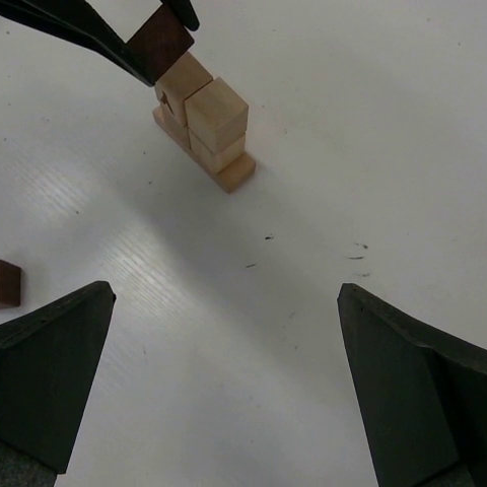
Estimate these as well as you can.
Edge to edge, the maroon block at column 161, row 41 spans 1.1 inches.
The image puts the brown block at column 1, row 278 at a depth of 10.7 inches.
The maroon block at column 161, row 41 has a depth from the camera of 7.7 inches.
